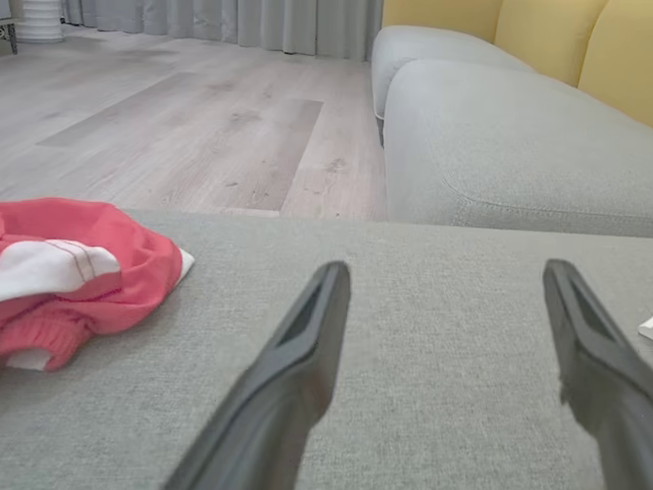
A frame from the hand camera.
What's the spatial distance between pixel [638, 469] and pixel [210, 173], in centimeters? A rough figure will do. 148 centimeters
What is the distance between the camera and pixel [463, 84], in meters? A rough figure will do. 1.07 meters
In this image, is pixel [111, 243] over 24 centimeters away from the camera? yes
